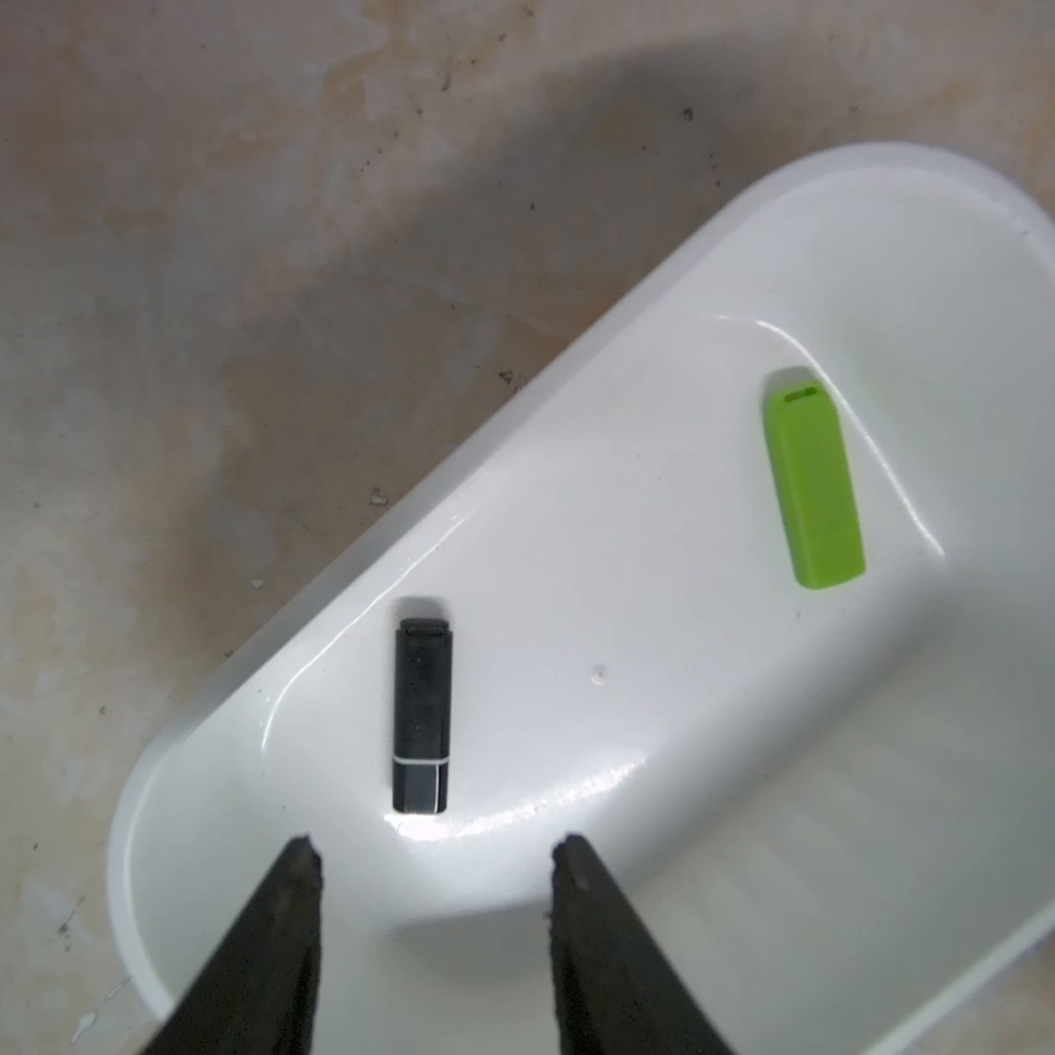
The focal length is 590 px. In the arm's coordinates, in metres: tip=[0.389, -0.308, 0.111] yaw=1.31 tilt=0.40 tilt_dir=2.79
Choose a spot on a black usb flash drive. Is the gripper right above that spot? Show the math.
Black usb flash drive: pixel (422, 718)
Where the gripper would land: (447, 685)
Error right in the picture ≈ -0.008 m
Error up in the picture ≈ -0.010 m
Picture right, in the arm's axes = (cos(yaw), sin(yaw)) = (cos(1.31), sin(1.31)) = (0.258, 0.966)
Picture up, in the arm's axes = (-sin(yaw), cos(yaw)) = (-0.966, 0.258)
Move = error right × picture right + error up × picture up = -0.008 × (0.258, 0.966) + (-0.010) × (-0.966, 0.258) = (0.008, -0.010) m
New position = tip + move = (0.389, -0.308) + (0.008, -0.010) = (0.397, -0.318) m
Length of the move = √(0.008² + (-0.010)²) = 0.013 m
Lined up (within 0.02 m)? 0.013 < 0.02, so yes
